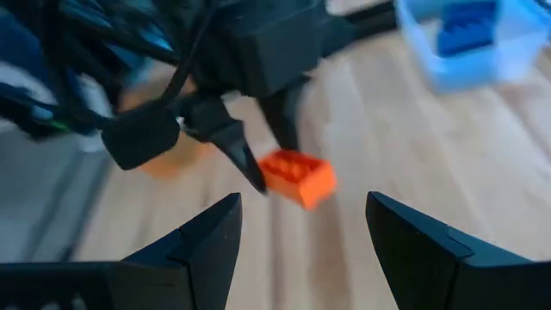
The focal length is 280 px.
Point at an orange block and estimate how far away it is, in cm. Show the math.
Location: (299, 175)
Edge pixels: (285, 195), (308, 156)
Apparent span = √((308 − 285)² + (195 − 156)²) = 45 px
Real span ≈ 3.7 cm
Distance = focal length × real span / apparent span = 280 × 3.7 / 45 = 23.0 cm
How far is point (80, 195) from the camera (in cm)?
50.0
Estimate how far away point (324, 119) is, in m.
0.423
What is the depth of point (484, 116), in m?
0.344
